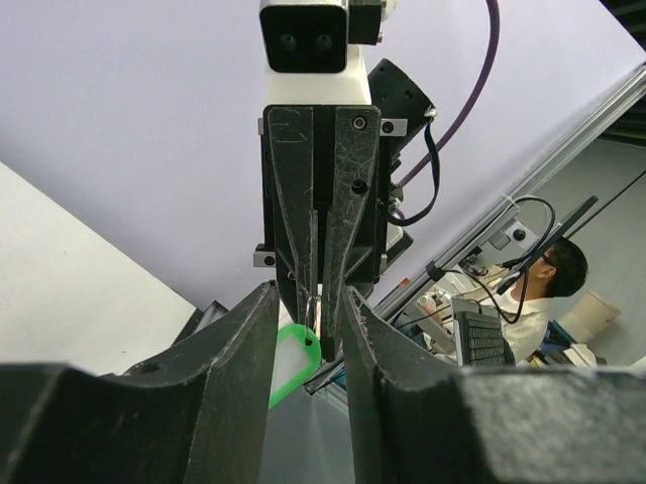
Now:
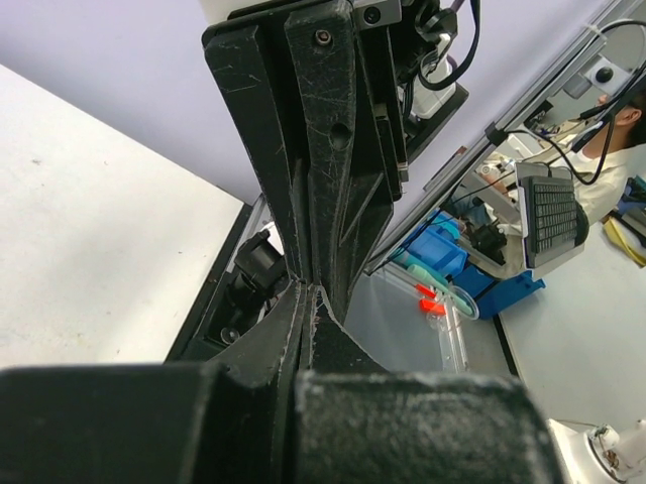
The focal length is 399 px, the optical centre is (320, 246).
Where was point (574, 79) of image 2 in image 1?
[497, 234]
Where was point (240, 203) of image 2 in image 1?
[193, 308]
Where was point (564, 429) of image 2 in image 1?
out of view
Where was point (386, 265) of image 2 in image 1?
[328, 385]
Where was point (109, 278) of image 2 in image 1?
hidden
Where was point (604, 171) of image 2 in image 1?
[527, 315]
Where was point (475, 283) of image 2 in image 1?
hidden
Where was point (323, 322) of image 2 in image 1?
on the gripper
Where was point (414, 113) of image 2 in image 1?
hidden
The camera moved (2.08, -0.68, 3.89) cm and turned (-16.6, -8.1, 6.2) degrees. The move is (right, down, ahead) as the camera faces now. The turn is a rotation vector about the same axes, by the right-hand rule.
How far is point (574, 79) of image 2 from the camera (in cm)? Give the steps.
Match in image 1: (497, 234)
Lens distortion: small
Corrected for the turn = (497, 234) rotated by (16.6, 8.1, -6.2) degrees = (574, 82)
Shift in y = 82 − 79 = 3 px, too small to triangulate
Depth ≈ 63.2 cm
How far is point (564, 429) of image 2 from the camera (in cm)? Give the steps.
Match in image 1: out of view, so can't triangulate
Depth ≈ 83.8 cm
